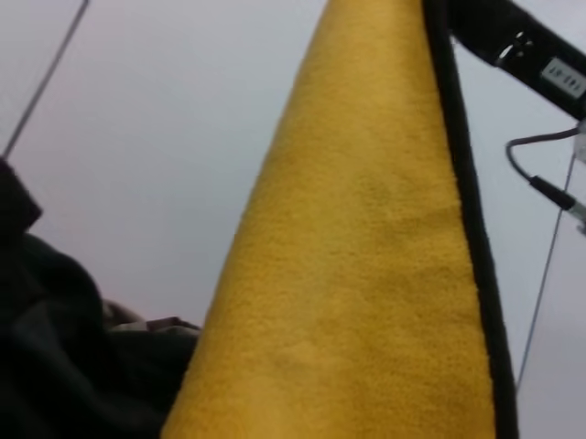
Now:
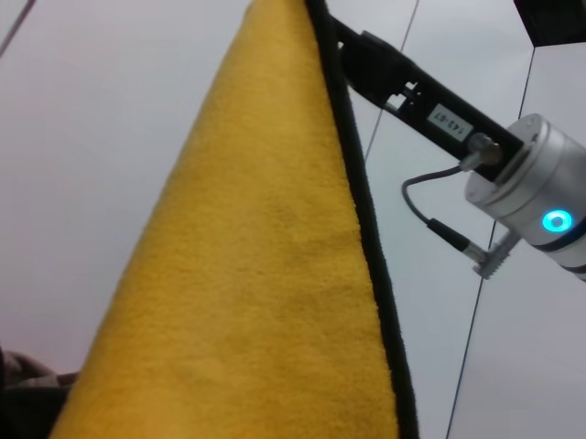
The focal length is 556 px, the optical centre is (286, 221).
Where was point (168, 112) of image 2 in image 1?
[238, 70]
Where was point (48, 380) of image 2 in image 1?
[139, 325]
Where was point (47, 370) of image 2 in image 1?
[137, 317]
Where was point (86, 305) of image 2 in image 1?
[168, 257]
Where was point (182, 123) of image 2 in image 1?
[252, 81]
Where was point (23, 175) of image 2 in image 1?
[107, 133]
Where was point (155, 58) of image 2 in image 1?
[225, 15]
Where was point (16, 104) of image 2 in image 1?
[99, 65]
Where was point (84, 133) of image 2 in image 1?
[161, 93]
